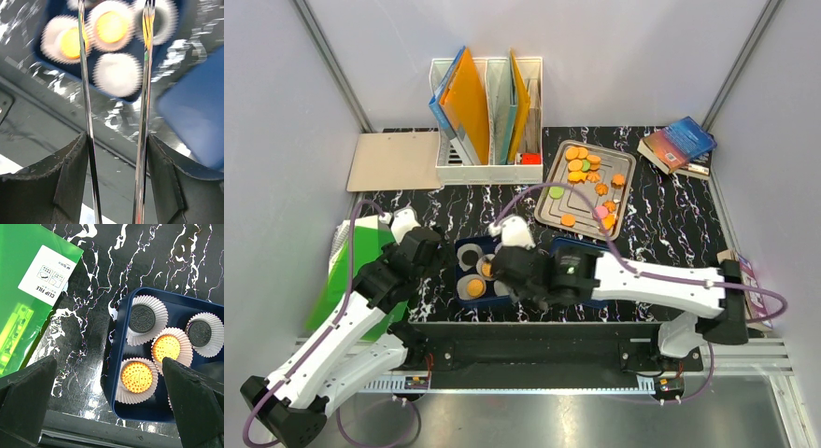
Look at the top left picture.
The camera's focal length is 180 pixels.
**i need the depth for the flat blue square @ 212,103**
34.1 centimeters

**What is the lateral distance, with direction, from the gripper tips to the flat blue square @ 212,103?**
17.4 centimeters to the right

